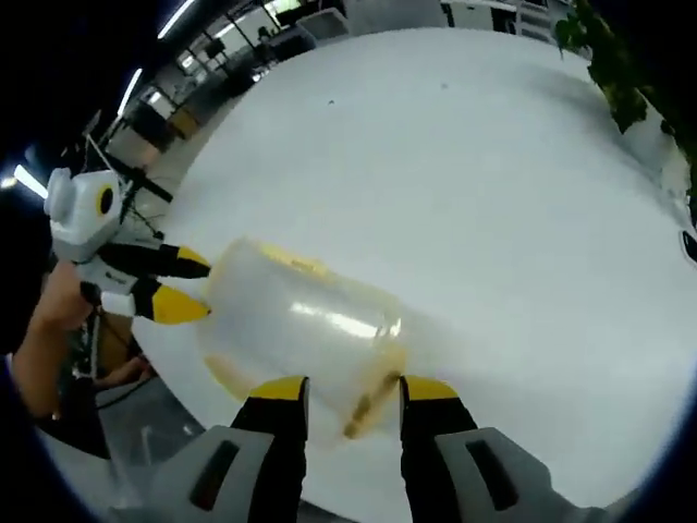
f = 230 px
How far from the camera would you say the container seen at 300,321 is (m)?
0.221
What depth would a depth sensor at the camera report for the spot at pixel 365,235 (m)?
0.228
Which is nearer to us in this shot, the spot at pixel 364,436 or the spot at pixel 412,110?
spot at pixel 364,436
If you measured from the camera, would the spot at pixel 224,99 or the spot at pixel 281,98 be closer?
spot at pixel 281,98
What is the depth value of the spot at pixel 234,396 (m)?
0.217
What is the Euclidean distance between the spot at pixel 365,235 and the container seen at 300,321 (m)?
0.108
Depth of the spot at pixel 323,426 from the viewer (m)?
0.176
